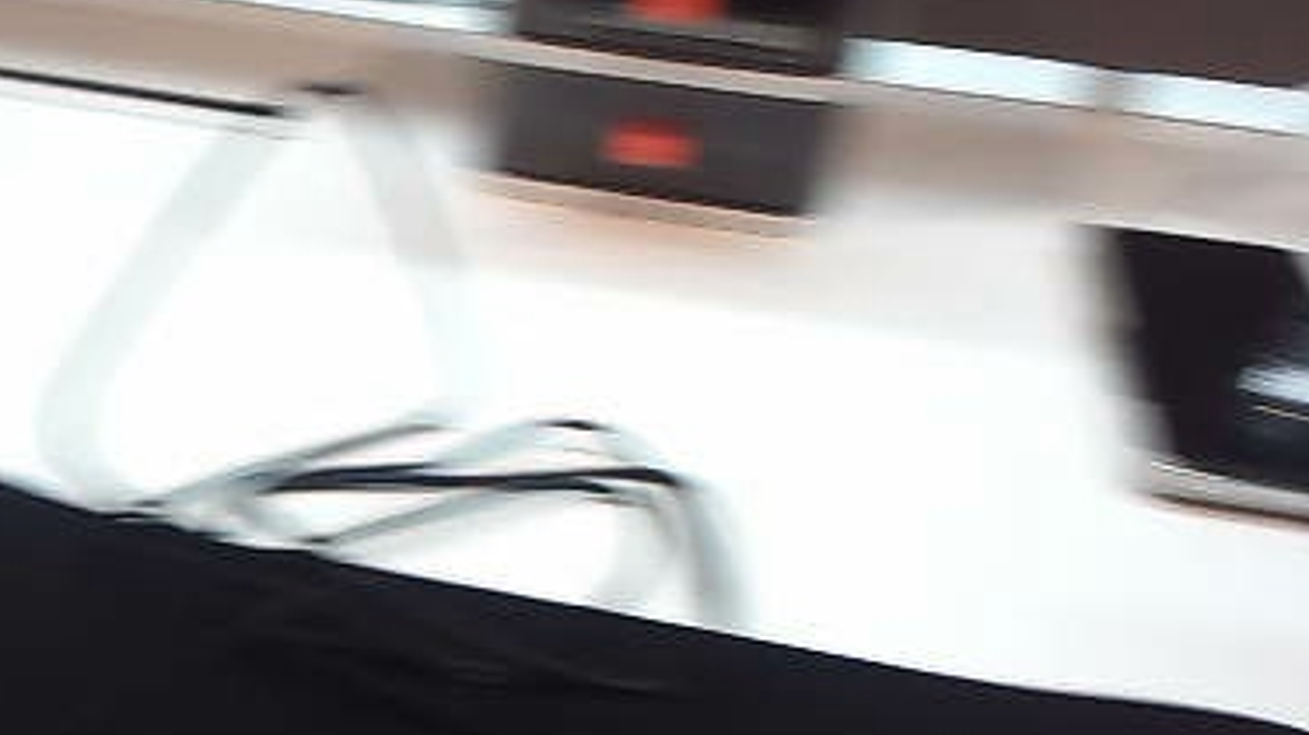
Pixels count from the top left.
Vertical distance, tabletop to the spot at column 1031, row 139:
0 mm
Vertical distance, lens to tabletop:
223 mm
